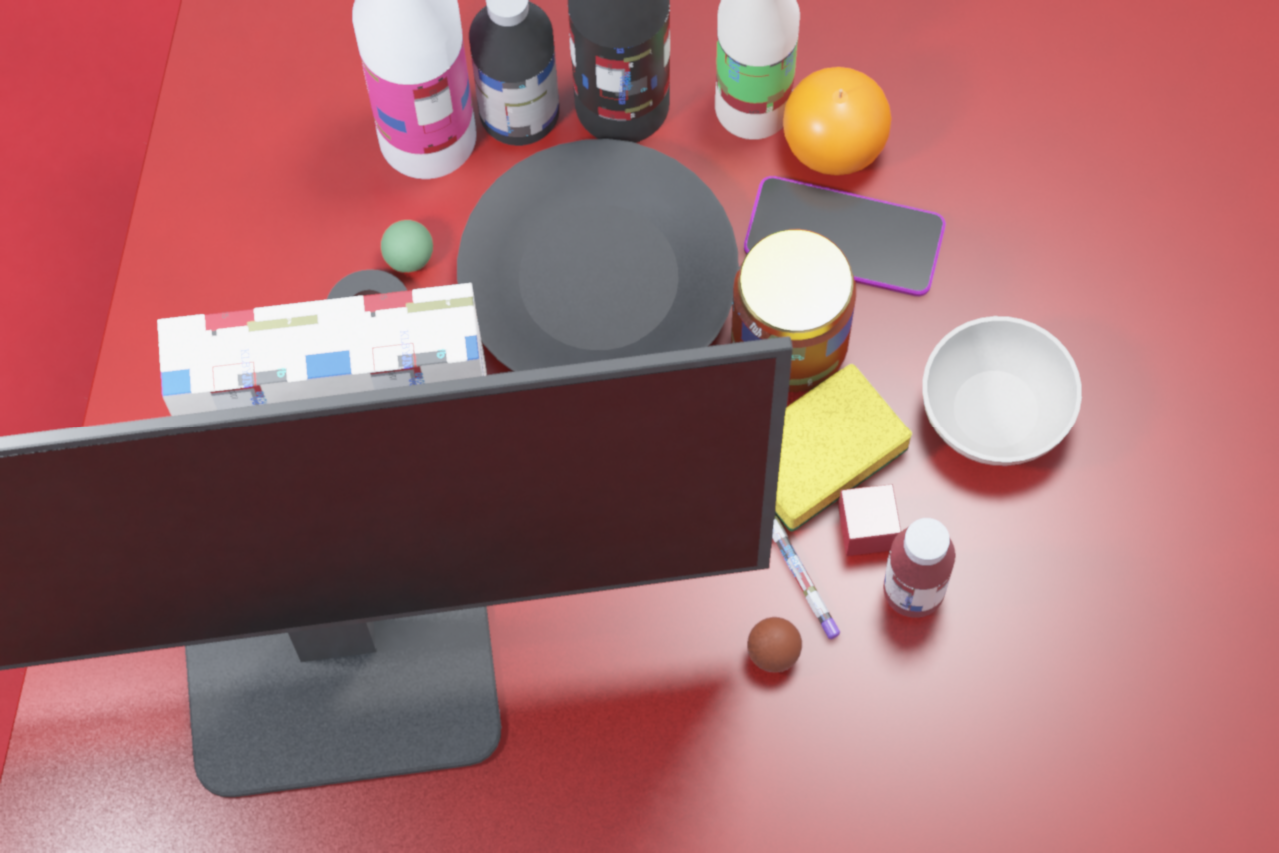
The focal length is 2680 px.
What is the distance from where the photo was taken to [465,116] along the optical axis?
2.039 metres

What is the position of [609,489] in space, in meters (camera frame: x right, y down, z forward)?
(-0.019, 0.039, 1.660)

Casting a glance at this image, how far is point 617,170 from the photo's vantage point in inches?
81.51

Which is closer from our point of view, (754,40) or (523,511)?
(523,511)

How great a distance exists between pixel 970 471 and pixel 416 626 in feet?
1.397

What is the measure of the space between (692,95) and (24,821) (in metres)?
0.753

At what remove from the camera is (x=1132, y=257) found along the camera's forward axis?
2.054 meters

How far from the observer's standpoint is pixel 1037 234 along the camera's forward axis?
6.767 feet

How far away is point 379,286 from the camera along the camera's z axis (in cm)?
203.2

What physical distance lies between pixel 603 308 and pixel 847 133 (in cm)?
22.7

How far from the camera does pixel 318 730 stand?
1.912 m

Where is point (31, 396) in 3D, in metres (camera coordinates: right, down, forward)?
(-0.654, -0.033, 2.880)

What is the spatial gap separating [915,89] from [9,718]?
1212mm

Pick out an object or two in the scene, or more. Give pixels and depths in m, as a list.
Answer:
- monitor [380, 544]: 1.696 m
- sponge [835, 444]: 1.966 m

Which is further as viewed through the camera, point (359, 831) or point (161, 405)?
point (161, 405)

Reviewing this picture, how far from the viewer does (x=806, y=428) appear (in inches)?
77.61

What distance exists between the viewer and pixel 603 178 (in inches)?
81.57
